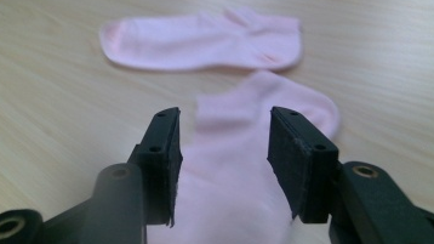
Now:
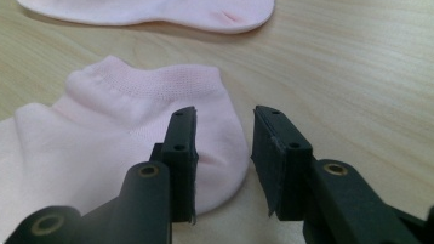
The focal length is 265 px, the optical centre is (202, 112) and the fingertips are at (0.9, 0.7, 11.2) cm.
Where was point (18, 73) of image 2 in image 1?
[120, 110]
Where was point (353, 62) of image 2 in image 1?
[367, 85]
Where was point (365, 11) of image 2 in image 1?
[372, 45]
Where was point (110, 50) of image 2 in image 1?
[184, 89]
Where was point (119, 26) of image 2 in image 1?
[188, 71]
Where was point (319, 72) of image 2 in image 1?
[343, 94]
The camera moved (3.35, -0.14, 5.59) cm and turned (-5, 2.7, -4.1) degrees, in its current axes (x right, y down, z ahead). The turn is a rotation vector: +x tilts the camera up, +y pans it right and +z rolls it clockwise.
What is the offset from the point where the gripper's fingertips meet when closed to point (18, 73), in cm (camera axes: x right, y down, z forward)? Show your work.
In image 1: (120, 110)
Lens distortion: small
With the camera's turn undone = (120, 110) rotated by (5, -2.7, 4.1) degrees = (107, 80)
Shift in x = 107 - 18 = 89 px
Pixels from centre = 107 - 202 = -95 px
Depth = (focal length × move right - pixels from centre × move ahead) / shift = (265 × 3.35 - (-95) × 5.59) / 89 = (887.75 - (-531.05)) / 89 = 1418.8 / 89 = 15.9 cm
Right of the camera = (x - centre x) × depth / focal length = (18 - 202) × 15.9 / 265 = -11.0 cm
Down from the camera = (y - centre y) × depth / focal length = (73 - 112) × 15.9 / 265 = -2.3 cm
Offset = (right, down, depth) - fingertips = (-11.0, -2.3, 15.9) - (0.9, 0.7, 11.2) = (-11.9, -3.0, 4.7) cm
Between the fingers? no
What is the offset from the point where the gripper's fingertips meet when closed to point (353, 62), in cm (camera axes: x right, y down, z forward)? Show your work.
In image 1: (367, 85)
Lens distortion: small
With the camera's turn undone = (367, 85) rotated by (5, -2.7, 4.1) degrees = (354, 74)
Shift in y = 74 - 62 = 12 px
Pixels from centre = 74 - 112 = -38 px
Depth = (focal length × move down - pixels from centre × move ahead) / shift = (265 × (-0.14) - (-38) × 5.59) / 12 = (-37.1 - (-212.42)) / 12 = 175.32 / 12 = 14.6 cm
Right of the camera = (x - centre x) × depth / focal length = (353 - 202) × 14.6 / 265 = 8.3 cm
Down from the camera = (y - centre y) × depth / focal length = (62 - 112) × 14.6 / 265 = -2.8 cm
Offset = (right, down, depth) - fingertips = (8.3, -2.8, 14.6) - (0.9, 0.7, 11.2) = (7.4, -3.5, 3.4) cm
Between the fingers? no
